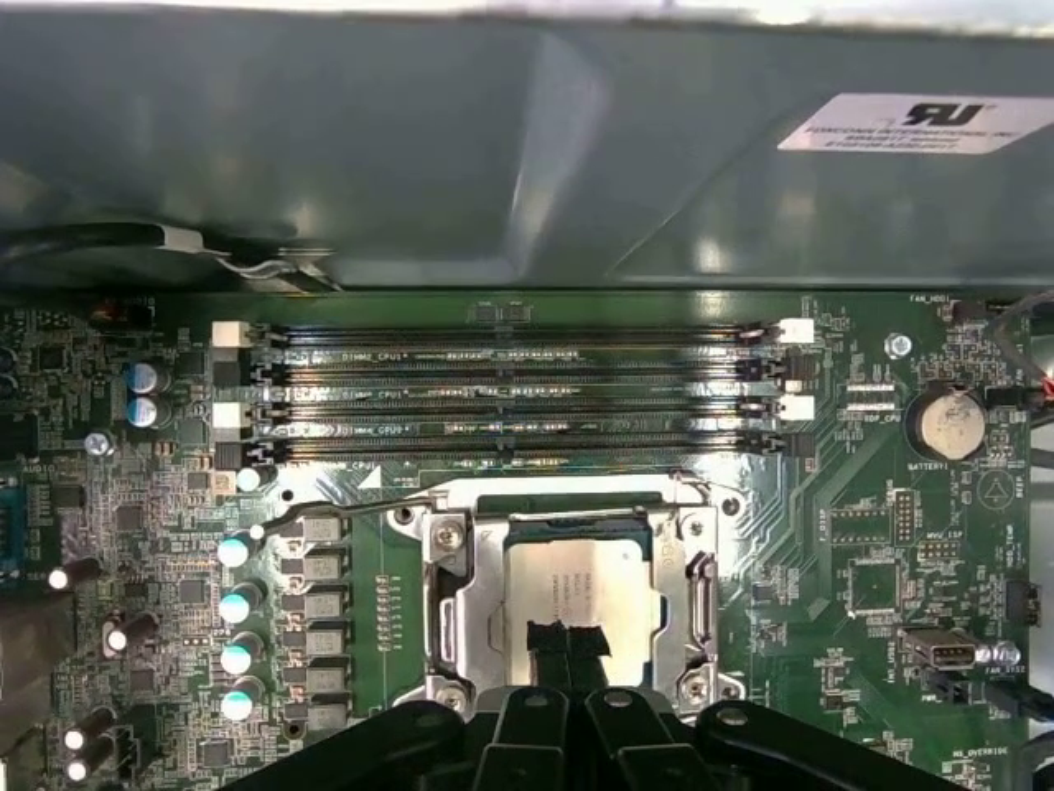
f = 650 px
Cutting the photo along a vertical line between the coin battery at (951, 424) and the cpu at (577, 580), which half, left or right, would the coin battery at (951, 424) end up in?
right
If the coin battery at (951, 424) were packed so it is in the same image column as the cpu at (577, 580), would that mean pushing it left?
yes
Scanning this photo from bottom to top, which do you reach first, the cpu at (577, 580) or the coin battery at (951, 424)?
the cpu
